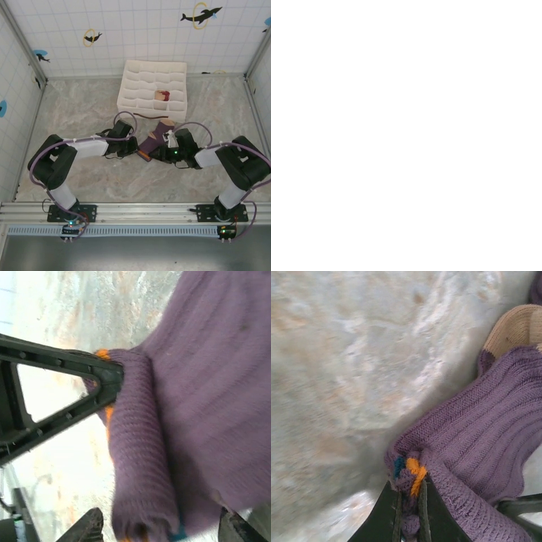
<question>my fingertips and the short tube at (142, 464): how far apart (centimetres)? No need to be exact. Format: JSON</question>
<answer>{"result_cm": 2}</answer>
